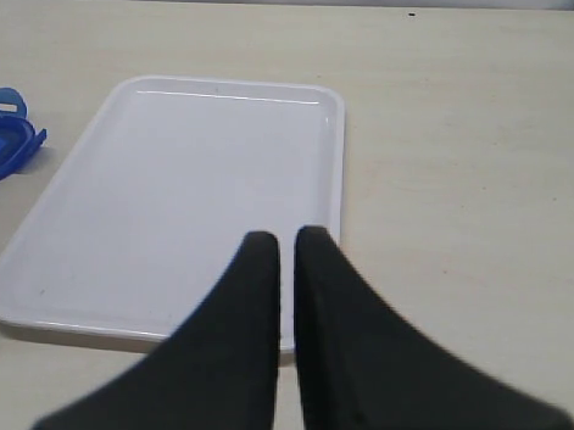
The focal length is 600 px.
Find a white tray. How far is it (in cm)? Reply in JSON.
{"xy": [184, 163], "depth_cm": 45.9}
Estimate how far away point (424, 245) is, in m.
0.39
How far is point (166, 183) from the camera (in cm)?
43.9
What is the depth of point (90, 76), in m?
0.57
